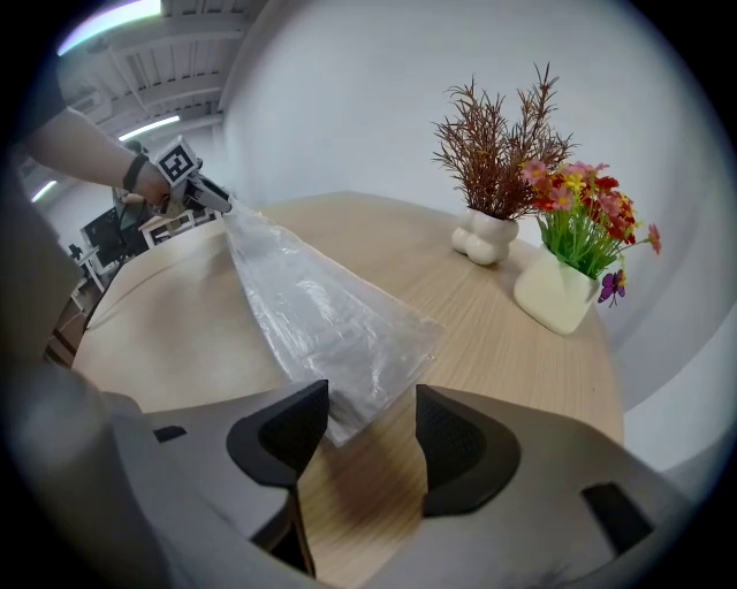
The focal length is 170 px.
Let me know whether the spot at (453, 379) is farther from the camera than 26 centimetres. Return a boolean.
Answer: false
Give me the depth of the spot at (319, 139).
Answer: 80.4 centimetres
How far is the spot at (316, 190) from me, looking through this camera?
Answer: 104.2 centimetres
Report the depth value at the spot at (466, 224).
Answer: 25.9 centimetres
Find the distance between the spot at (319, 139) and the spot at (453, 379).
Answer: 125.8 centimetres
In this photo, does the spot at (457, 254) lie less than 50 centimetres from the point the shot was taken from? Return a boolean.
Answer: true
